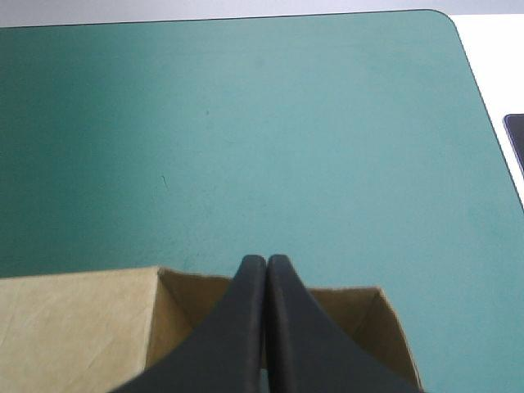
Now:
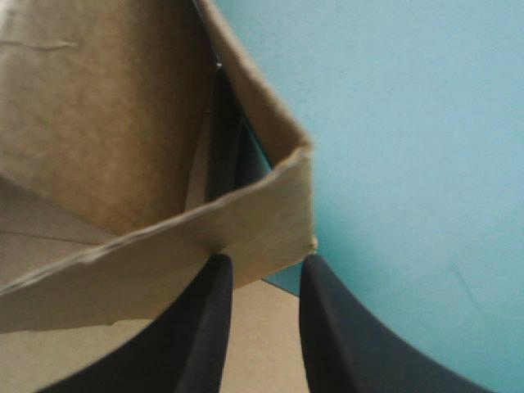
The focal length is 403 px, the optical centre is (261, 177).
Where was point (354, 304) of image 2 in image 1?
on the gripper
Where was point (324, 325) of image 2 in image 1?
on the gripper
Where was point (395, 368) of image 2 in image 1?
on the gripper
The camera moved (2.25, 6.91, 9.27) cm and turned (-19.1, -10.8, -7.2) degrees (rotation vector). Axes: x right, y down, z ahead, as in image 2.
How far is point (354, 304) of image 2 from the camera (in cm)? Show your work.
In image 1: it moves with the camera, so can't triangulate
Depth ≈ 9.1 cm
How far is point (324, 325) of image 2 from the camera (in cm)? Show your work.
In image 1: it moves with the camera, so can't triangulate
Depth ≈ 8.6 cm
